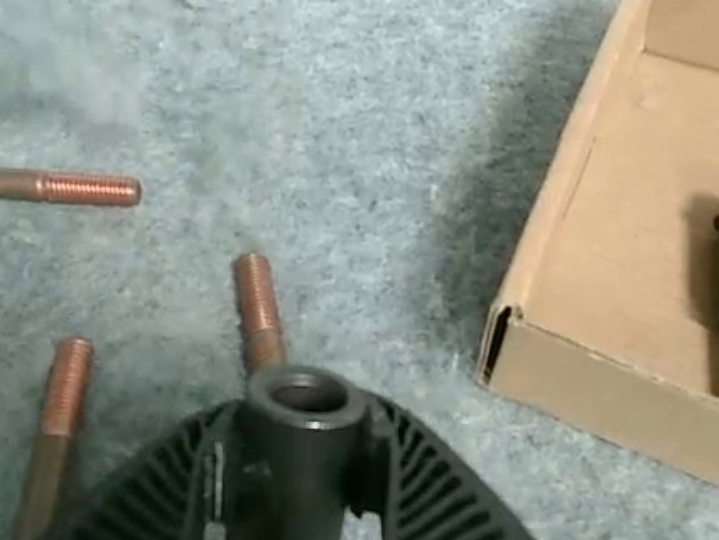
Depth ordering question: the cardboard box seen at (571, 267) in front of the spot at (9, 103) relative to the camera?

yes

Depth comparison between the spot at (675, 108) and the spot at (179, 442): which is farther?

the spot at (675, 108)

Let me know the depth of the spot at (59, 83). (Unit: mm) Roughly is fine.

271 mm

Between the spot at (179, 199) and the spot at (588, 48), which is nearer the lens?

the spot at (179, 199)

